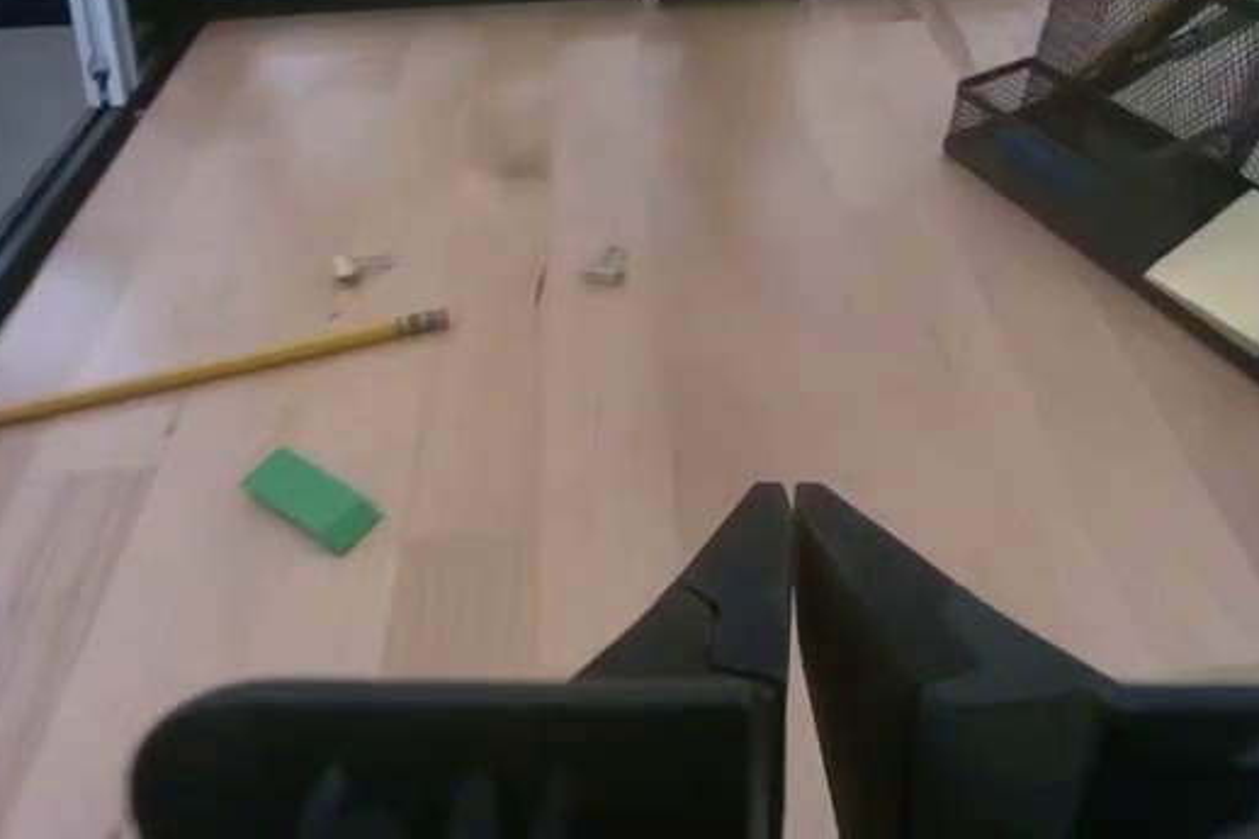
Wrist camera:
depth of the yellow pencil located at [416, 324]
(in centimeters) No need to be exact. 33 centimeters.
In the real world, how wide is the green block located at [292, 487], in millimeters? 20 millimeters.
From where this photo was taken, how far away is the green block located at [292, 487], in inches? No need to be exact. 11 inches.
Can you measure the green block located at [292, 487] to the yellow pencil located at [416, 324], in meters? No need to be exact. 0.09 meters.
